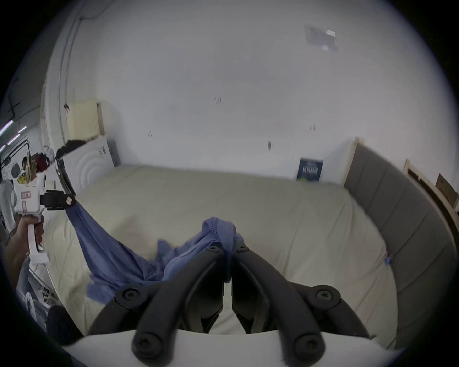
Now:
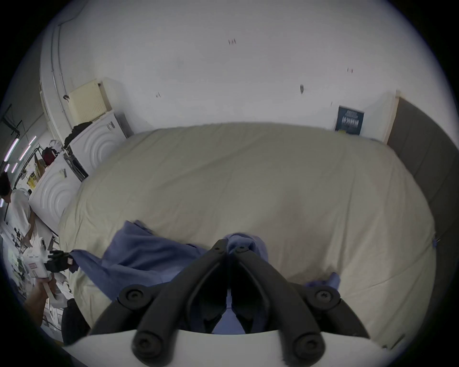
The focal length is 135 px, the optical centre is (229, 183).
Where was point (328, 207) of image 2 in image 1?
[274, 243]
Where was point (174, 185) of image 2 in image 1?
[162, 221]
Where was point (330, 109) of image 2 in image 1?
[293, 161]
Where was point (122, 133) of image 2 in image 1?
[111, 161]
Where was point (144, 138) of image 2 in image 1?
[133, 172]
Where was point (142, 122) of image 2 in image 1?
[131, 155]
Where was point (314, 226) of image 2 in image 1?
[261, 256]
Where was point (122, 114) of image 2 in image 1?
[114, 142]
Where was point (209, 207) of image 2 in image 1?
[188, 240]
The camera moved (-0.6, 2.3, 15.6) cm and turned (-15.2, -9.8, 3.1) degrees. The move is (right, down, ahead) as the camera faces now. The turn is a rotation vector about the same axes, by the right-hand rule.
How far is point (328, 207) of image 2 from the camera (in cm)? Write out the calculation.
Same point in image 1: (274, 243)
Lens distortion: too large to triangulate
Depth by eye ≈ 26.7 cm
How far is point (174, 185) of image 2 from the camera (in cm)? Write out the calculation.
Same point in image 1: (162, 221)
Lens distortion: too large to triangulate
Depth by eye ≈ 41.6 cm
